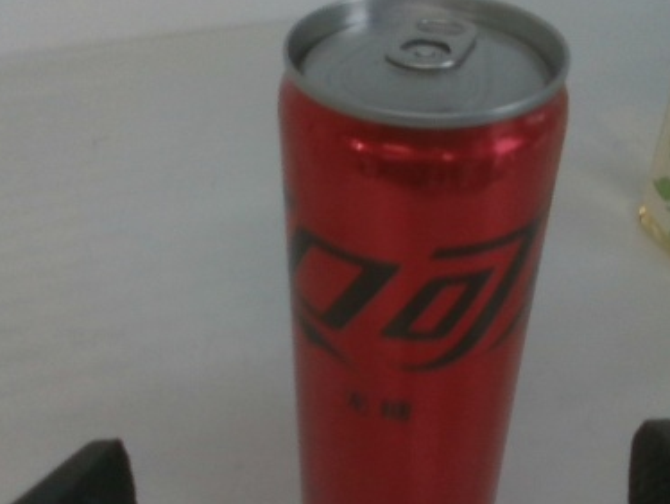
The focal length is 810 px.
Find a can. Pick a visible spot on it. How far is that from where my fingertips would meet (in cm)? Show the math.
Where the fingertips would meet: at (395, 481), depth ≈ 11.9 cm
Can: at (418, 284), depth ≈ 15.9 cm
Forward = object depth − fingertip depth = 15.9 − 11.9 = 4.0 cm
Right of the fingertips ≈ 0.6 cm
Down from the fingertips ≈ -2.9 cm
Distance = √(forward² + right² + down²) = √(4.0² + 0.6² + (-2.9)²) = 5.0 cm
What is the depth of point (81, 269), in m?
0.343
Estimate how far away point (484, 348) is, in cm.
17.7
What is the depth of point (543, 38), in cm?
19.5
